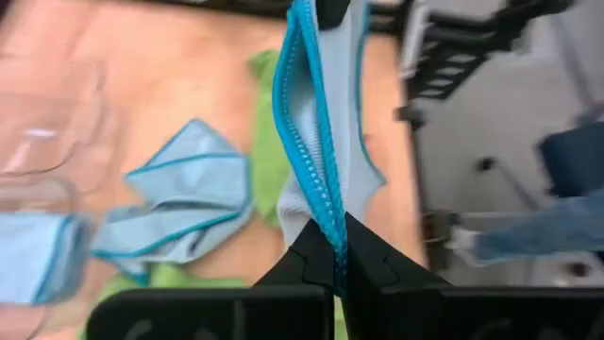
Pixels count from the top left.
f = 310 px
The estimated depth of point (440, 23) from the camera is 645mm.
The estimated depth of point (496, 98) from the camera is 1669mm.
The estimated depth of point (232, 269) from the camera is 420mm.
The estimated depth of point (75, 146) from the camera is 446mm.
